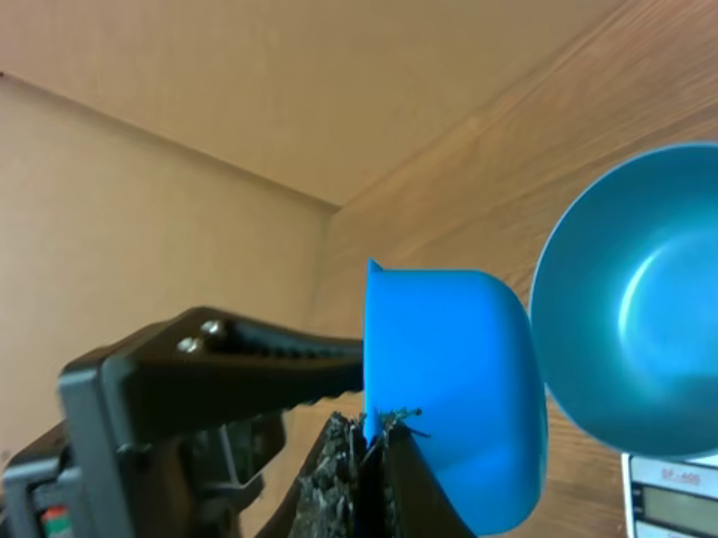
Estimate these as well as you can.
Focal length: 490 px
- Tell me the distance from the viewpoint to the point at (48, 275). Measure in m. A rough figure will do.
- 0.76 m.
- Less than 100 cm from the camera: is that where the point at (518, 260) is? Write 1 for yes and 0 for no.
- 1
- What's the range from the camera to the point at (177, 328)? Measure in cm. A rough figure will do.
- 14 cm.
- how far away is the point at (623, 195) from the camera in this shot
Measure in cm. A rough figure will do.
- 30 cm.
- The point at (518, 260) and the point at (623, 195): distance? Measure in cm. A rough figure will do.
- 20 cm.
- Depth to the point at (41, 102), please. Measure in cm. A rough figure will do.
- 79 cm.
